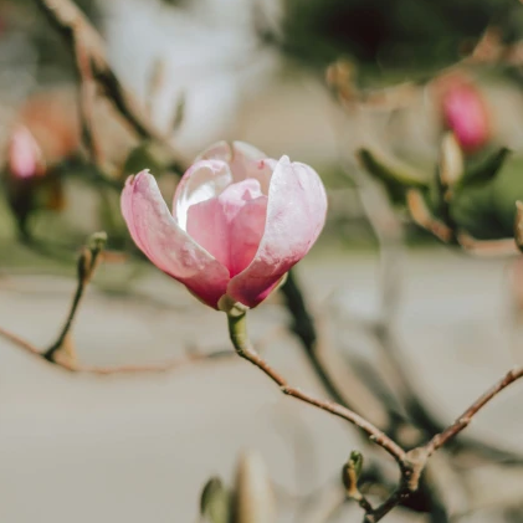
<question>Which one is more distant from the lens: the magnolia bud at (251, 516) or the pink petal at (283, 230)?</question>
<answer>the magnolia bud</answer>
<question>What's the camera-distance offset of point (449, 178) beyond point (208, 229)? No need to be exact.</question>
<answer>103 mm</answer>
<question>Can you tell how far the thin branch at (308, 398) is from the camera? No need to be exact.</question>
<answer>566 mm</answer>
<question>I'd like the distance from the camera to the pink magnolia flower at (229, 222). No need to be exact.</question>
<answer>597 mm</answer>
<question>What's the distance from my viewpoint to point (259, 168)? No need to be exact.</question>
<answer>630 mm</answer>
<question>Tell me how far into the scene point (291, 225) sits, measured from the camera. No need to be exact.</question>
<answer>571 mm</answer>
